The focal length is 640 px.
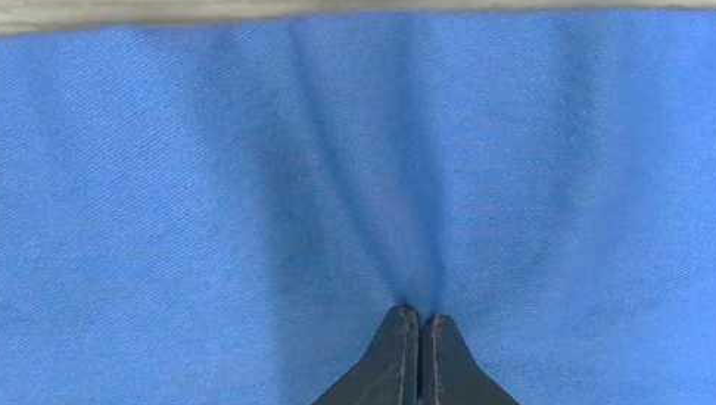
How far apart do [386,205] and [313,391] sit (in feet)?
0.156

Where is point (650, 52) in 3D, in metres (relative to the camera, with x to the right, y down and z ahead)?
(0.065, -0.033, 0.137)

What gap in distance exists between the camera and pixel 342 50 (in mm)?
140

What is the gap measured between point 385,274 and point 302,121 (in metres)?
0.039

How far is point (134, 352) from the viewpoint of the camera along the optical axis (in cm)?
15.0

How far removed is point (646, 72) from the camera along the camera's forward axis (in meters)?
0.137

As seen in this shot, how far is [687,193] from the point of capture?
140 millimetres

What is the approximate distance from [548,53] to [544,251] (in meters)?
0.044

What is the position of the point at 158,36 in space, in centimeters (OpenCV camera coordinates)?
(-4.1, -3.4, 14.0)

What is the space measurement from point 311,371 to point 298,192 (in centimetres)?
4.2

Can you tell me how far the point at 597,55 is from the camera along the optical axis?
13.7 cm

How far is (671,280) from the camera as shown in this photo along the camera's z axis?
0.142m

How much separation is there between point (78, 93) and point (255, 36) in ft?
0.128

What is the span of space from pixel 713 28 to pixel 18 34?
0.150 metres

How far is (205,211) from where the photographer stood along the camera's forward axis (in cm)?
14.5

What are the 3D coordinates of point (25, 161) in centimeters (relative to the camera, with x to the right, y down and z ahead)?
(-7.0, -0.8, 14.6)

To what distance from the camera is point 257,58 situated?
0.141 m

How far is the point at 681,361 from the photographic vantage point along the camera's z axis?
14.5 centimetres
